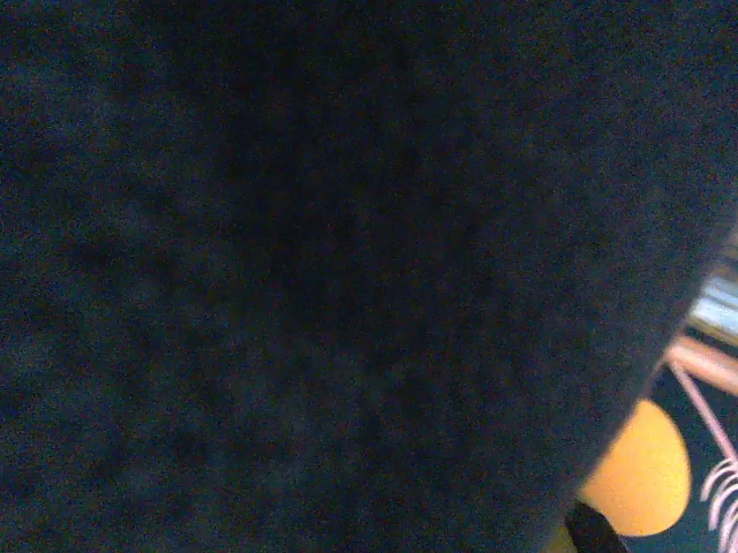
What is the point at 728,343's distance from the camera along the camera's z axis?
0.600 meters

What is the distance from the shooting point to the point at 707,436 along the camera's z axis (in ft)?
1.903
